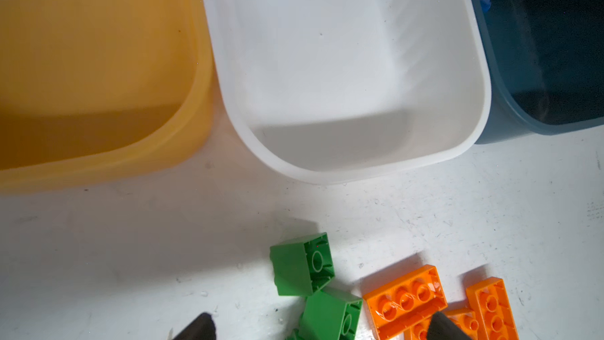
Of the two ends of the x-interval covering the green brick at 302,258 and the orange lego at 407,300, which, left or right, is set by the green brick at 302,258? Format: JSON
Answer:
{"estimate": "left"}
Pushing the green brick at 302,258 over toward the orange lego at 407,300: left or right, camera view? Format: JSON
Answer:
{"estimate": "right"}
